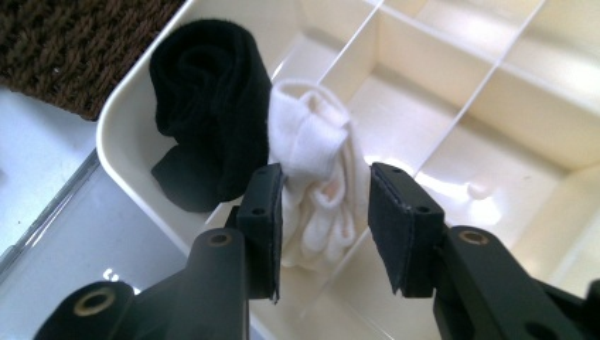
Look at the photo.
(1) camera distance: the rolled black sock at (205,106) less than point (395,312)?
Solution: Yes
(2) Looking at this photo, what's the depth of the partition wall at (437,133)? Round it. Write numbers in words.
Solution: Seven inches
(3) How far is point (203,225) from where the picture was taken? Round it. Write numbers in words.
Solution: Five inches
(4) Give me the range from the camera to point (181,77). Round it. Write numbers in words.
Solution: Five inches
